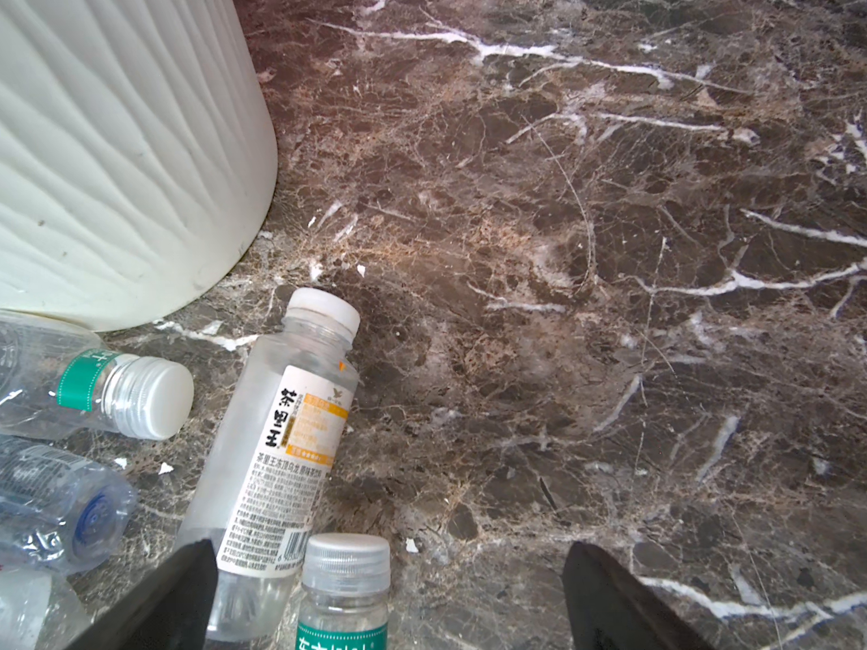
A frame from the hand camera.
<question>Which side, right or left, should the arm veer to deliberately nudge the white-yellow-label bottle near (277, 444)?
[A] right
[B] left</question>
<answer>B</answer>
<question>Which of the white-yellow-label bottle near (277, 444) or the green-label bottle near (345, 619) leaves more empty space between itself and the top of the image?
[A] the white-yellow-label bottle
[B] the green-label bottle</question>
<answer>B</answer>
